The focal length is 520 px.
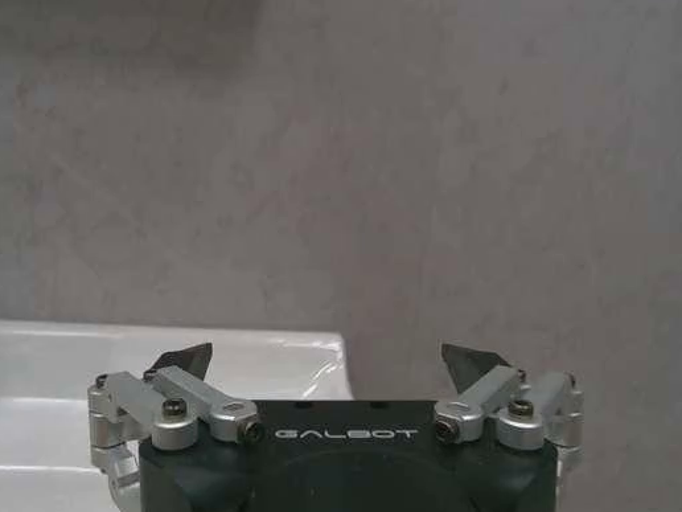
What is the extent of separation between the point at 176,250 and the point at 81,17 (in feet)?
0.731

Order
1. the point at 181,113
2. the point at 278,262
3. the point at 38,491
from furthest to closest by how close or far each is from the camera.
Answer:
1. the point at 278,262
2. the point at 181,113
3. the point at 38,491

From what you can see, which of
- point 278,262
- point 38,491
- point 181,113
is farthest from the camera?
point 278,262

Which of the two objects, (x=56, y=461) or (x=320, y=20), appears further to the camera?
(x=320, y=20)

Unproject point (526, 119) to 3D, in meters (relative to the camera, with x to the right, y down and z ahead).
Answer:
(0.184, -0.136, 0.523)

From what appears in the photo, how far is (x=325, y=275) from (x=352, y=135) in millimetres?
141

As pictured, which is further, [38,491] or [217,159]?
[217,159]

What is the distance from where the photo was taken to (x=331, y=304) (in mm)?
534

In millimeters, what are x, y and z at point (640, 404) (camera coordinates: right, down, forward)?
(349, 173, 634)

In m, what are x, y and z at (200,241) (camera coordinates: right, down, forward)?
(-0.137, -0.014, 0.493)

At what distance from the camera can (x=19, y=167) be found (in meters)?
0.445

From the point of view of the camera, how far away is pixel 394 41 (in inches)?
18.91

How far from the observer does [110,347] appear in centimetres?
47.9

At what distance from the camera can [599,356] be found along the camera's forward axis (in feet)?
1.993

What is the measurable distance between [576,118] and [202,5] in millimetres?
380

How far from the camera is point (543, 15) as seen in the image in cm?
50.1

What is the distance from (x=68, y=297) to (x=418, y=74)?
1.309ft

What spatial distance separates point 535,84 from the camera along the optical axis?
51.6 centimetres

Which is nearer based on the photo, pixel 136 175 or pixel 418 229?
pixel 136 175

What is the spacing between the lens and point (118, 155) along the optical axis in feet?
1.505

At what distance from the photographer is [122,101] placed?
0.448 metres

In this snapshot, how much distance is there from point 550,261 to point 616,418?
22.0cm

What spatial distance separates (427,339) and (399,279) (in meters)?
0.075
